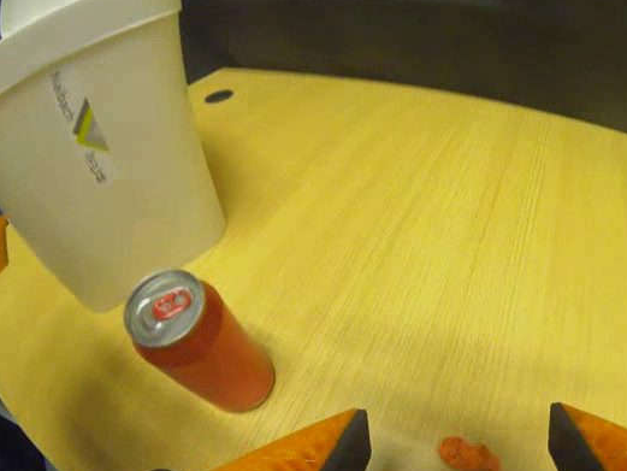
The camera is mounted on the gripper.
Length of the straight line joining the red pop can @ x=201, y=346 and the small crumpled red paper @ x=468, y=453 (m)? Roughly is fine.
About 0.17 m.
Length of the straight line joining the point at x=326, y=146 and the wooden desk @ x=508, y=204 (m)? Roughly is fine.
About 0.24 m.
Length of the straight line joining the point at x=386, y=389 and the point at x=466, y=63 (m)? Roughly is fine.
About 0.54 m.
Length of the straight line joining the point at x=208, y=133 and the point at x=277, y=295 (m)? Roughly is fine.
About 0.37 m.
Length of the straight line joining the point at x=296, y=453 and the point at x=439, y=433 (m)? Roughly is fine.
About 0.14 m.
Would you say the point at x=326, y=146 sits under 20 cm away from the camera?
No.
